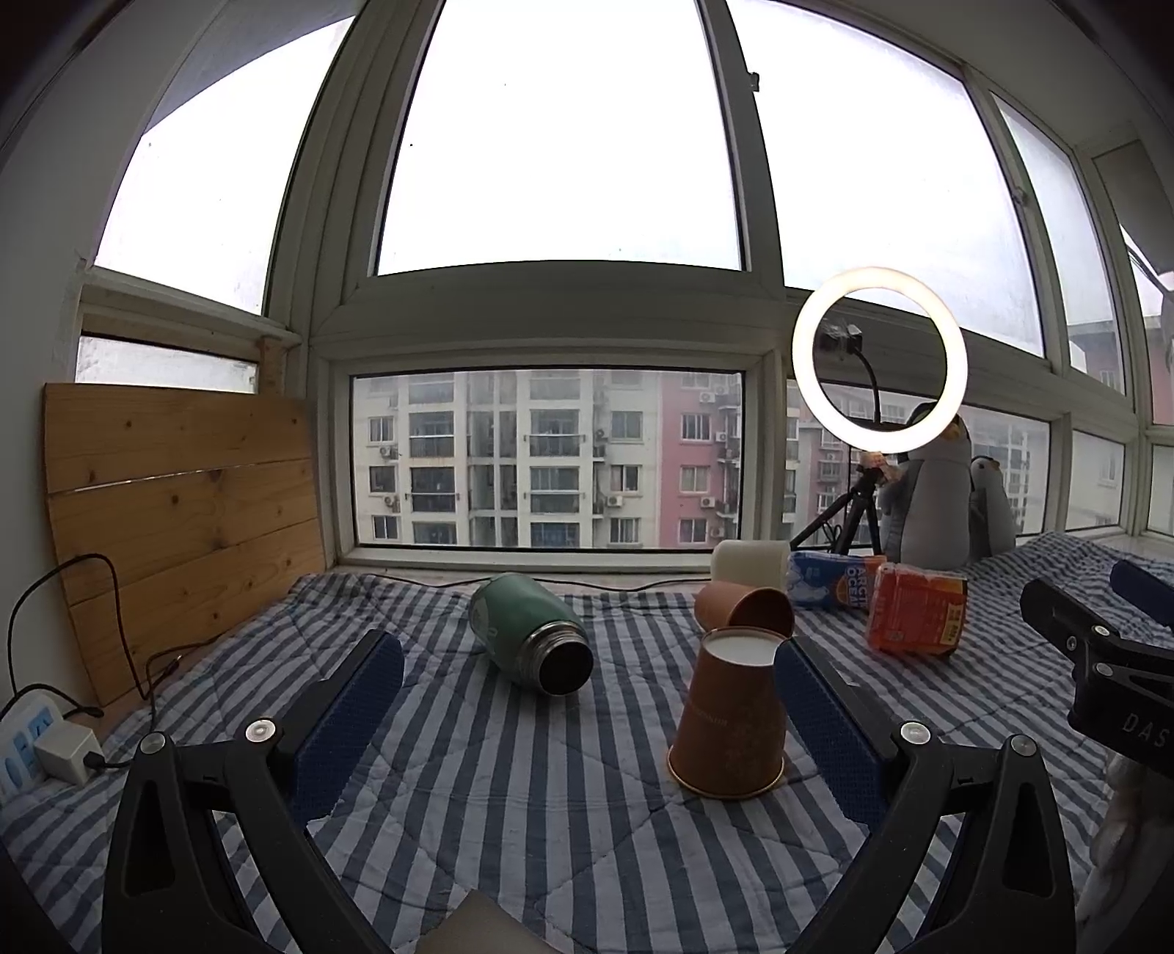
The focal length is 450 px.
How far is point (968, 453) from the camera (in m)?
0.57
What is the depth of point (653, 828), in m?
0.19
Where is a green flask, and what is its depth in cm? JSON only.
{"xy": [529, 632], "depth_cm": 32.0}
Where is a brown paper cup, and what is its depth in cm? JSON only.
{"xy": [731, 723], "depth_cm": 20.7}
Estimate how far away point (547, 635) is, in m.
0.32
